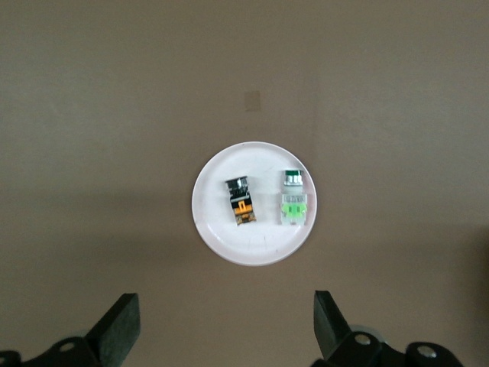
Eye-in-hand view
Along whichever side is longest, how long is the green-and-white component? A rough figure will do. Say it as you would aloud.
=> eight centimetres
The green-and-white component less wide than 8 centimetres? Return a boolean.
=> true
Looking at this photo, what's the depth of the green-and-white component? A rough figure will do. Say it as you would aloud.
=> forty-three centimetres
